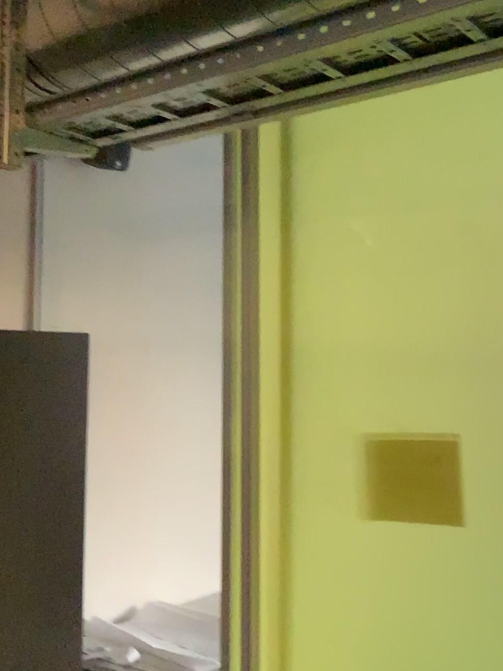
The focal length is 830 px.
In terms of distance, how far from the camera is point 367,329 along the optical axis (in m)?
2.24

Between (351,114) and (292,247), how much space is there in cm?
41

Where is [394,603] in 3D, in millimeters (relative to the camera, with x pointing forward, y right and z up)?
(2163, 369, -689)

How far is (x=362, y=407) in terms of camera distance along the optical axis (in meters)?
2.24

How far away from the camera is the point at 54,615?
2.59 metres

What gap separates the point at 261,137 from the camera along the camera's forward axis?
8.07 ft

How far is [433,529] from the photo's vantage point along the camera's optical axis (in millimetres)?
2098

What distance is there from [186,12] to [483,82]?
2.49 ft

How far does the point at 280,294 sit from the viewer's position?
7.97 feet

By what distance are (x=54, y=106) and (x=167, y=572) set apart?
2335mm

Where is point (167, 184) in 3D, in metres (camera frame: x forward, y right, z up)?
(3.73, -0.38, 0.68)

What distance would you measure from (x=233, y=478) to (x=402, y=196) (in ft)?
3.15

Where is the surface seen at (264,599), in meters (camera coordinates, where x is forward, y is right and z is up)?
(2.43, 0.04, -0.76)

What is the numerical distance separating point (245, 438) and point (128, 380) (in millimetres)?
1327

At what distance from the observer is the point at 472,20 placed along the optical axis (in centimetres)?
139

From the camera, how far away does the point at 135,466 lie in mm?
3697

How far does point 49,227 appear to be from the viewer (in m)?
3.34

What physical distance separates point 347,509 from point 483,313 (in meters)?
0.65
